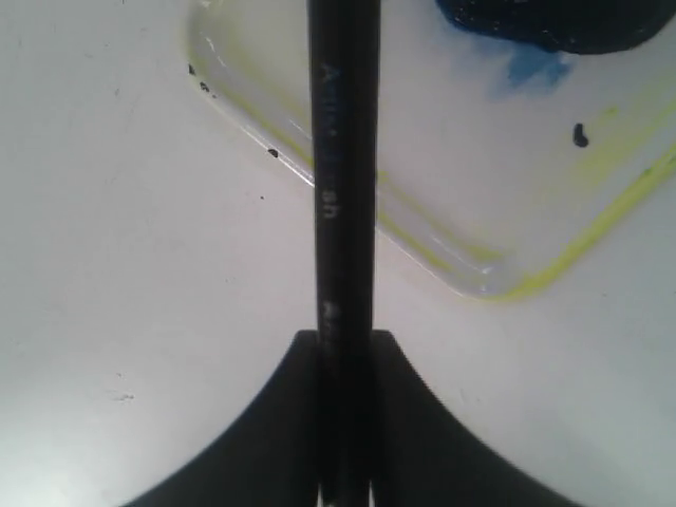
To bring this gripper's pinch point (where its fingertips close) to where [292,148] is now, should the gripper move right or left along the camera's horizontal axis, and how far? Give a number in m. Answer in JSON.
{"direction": "left", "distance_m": 0.022}

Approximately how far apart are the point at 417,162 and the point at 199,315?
0.469ft

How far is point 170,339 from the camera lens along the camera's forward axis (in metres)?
0.289

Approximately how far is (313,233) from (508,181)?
9.2 centimetres

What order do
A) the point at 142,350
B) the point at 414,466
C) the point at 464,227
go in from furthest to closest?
1. the point at 142,350
2. the point at 464,227
3. the point at 414,466

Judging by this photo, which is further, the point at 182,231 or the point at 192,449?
the point at 192,449

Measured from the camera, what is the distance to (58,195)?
0.273m

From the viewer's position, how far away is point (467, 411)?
0.263m

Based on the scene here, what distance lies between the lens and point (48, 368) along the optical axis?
0.316 metres

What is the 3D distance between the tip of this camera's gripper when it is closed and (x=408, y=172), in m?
0.126

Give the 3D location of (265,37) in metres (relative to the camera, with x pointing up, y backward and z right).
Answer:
(0.082, -0.222, -0.030)

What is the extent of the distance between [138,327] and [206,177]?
100mm

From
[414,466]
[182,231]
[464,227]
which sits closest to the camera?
[414,466]

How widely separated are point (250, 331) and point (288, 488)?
8.59 inches

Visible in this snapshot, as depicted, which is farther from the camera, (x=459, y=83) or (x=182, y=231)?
(x=182, y=231)

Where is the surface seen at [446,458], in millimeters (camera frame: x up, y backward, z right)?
(-30, -69, 14)

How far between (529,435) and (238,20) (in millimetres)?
238

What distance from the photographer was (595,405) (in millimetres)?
246

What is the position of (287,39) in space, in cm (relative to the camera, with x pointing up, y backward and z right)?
(8.0, -22.0, -2.1)

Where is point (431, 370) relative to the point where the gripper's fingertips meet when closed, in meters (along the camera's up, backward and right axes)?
(-0.038, -0.140, 0.045)

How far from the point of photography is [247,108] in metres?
0.228

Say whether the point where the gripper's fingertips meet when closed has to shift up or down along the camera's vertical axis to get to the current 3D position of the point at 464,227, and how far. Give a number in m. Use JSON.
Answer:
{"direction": "up", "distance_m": 0.033}

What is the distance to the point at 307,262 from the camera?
0.255 meters

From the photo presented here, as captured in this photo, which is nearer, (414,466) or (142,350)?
(414,466)

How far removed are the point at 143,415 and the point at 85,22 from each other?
0.218 meters

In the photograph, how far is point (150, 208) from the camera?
26.4 cm

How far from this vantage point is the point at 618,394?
242 millimetres
